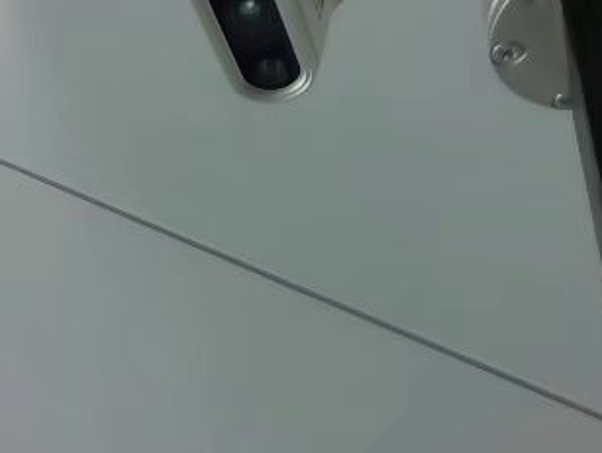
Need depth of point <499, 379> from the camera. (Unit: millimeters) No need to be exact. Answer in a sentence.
I'd estimate 579 mm.
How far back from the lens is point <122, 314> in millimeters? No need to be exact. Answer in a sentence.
Point <122, 314> sits about 607 mm away.
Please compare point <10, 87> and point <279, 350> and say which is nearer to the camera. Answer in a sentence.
Point <279, 350> is in front.
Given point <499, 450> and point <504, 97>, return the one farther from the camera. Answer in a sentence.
I think point <504, 97>.
